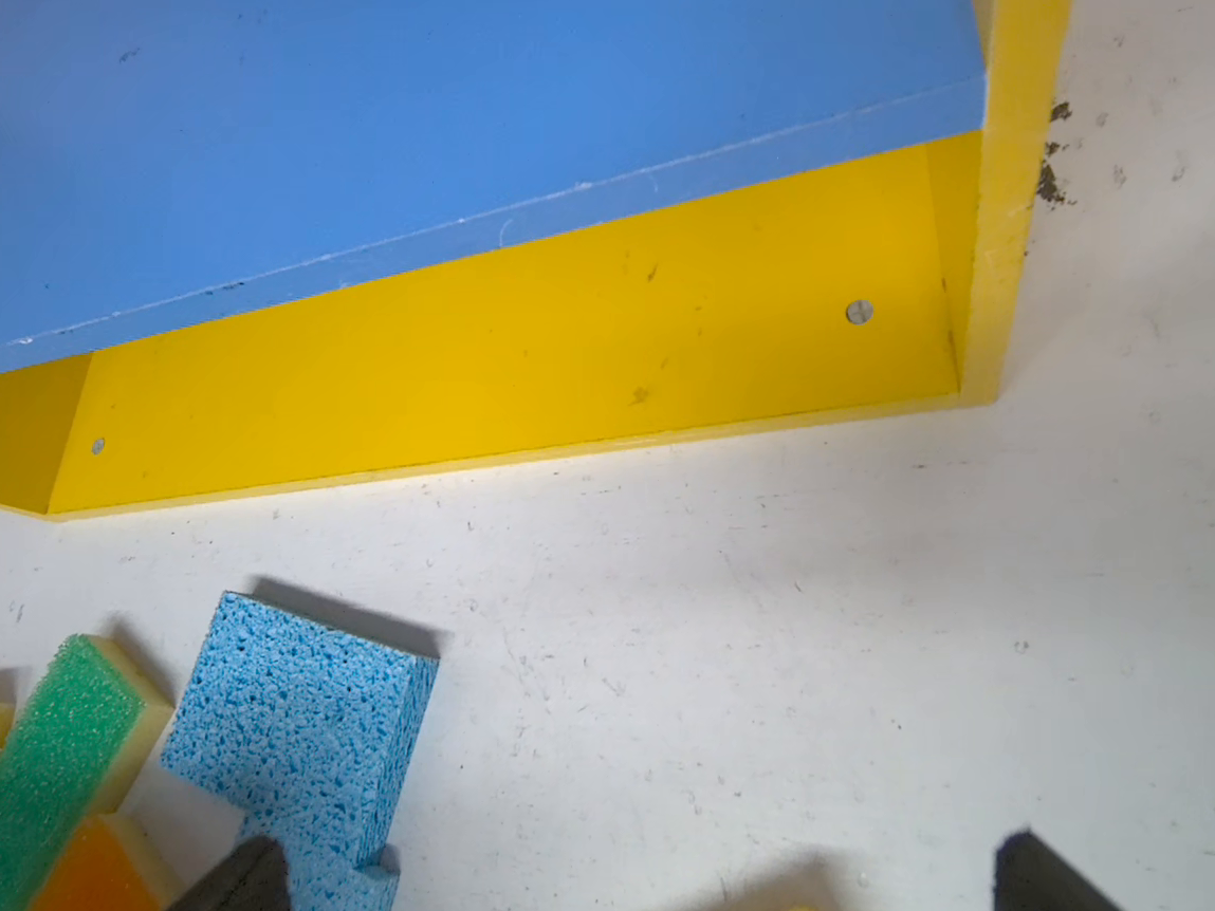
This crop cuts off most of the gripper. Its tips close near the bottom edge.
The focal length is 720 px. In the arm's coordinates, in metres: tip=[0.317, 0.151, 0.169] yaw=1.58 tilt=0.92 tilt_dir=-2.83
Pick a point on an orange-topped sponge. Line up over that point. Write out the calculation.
Orange-topped sponge: pixel (112, 885)
Where the gripper would land: (812, 813)
Gap right in the image: about -0.298 m
Gap up in the image: about -0.028 m
Image right, in the arm's axes = (cos(yaw), sin(yaw)) = (cos(1.58), sin(1.58)) = (-0.009, 1.000)
Image up, in the arm's axes = (-sin(yaw), cos(yaw)) = (-1.000, -0.009)
Move = gap right * image right + gap up * image up = -0.298 * (-0.009, 1.000) + (-0.028) * (-1.000, -0.009) = (0.031, -0.298) m
New position = tip + move = (0.317, 0.151) + (0.031, -0.298) = (0.348, -0.147) m
Distance to move = sqrt(0.031^2 + (-0.298)^2) = 0.300 m
Already lined up (within 0.02 m)? 0.300 >= 0.02, so no
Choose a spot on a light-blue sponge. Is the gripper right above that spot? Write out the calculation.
Light-blue sponge: pixel (296, 726)
Where the gripper would land: (812, 813)
Gap right in the image: about -0.209 m
Gap up in the image: about 0.030 m
Image right, in the arm's axes = (cos(yaw), sin(yaw)) = (cos(1.58), sin(1.58)) = (-0.009, 1.000)
Image up, in the arm's axes = (-sin(yaw), cos(yaw)) = (-1.000, -0.009)
Move = gap right * image right + gap up * image up = -0.209 * (-0.009, 1.000) + 0.030 * (-1.000, -0.009) = (-0.028, -0.209) m
New position = tip + move = (0.317, 0.151) + (-0.028, -0.209) = (0.289, -0.058) m
Distance to move = sqrt((-0.028)^2 + (-0.209)^2) = 0.211 m
Lined up (within 0.02 m)? 0.211 >= 0.02, so no
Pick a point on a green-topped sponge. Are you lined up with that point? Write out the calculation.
Green-topped sponge: pixel (91, 718)
Where the gripper would land: (812, 813)
Gap right in the image: about -0.333 m
Gap up in the image: about 0.037 m
Image right, in the arm's axes = (cos(yaw), sin(yaw)) = (cos(1.58), sin(1.58)) = (-0.009, 1.000)
Image up, in the arm's axes = (-sin(yaw), cos(yaw)) = (-1.000, -0.009)
Move = gap right * image right + gap up * image up = -0.333 * (-0.009, 1.000) + 0.037 * (-1.000, -0.009) = (-0.034, -0.333) m
New position = tip + move = (0.317, 0.151) + (-0.034, -0.333) = (0.283, -0.182) m
Distance to move = sqrt((-0.034)^2 + (-0.333)^2) = 0.335 m
Lined up (within 0.02 m)? 0.335 >= 0.02, so no
